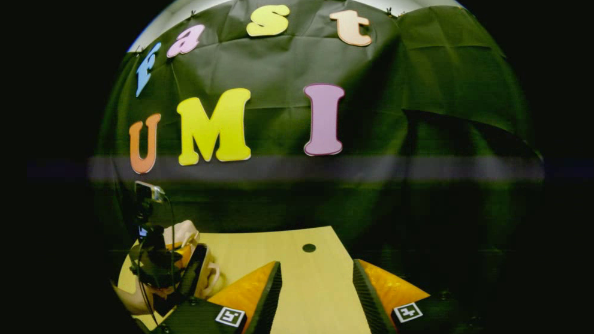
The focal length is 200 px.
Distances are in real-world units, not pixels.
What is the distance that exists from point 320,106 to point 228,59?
1.544ft

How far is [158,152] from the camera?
729mm

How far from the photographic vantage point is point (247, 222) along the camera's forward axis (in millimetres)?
868

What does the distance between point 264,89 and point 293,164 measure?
381 mm

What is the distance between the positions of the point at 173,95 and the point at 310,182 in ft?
2.598

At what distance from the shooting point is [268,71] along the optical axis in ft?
2.387

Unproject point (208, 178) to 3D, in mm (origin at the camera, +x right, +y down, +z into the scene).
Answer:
(-380, 44, 792)

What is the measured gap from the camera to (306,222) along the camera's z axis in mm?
927

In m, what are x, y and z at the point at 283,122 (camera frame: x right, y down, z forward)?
(-0.056, -0.210, 0.787)

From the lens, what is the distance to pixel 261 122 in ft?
2.535

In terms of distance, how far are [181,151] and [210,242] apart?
473mm

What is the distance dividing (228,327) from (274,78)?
0.848 meters

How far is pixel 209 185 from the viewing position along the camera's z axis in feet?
2.623

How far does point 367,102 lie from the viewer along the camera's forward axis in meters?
0.860

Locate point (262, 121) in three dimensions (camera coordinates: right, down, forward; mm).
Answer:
(-139, -212, 773)

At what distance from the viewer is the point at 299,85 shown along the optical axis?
0.762 m

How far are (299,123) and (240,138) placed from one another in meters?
0.248

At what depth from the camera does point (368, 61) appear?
2.614 ft
